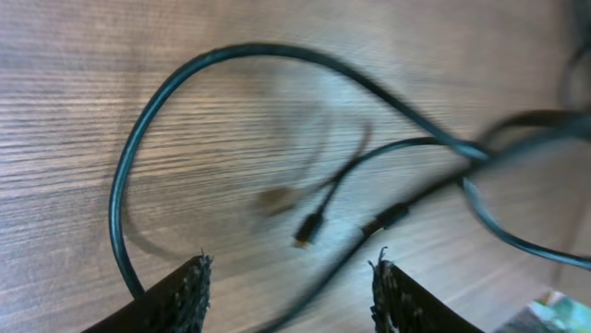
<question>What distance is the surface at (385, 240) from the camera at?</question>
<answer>28 cm.</answer>
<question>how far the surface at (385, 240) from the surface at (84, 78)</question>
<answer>26 cm.</answer>
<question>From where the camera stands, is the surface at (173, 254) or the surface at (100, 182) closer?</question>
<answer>The surface at (100, 182).</answer>
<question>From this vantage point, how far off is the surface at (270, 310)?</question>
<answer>23 cm.</answer>
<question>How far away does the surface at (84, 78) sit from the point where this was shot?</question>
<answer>13 cm.</answer>
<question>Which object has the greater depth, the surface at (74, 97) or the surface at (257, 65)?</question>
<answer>The surface at (257, 65).</answer>
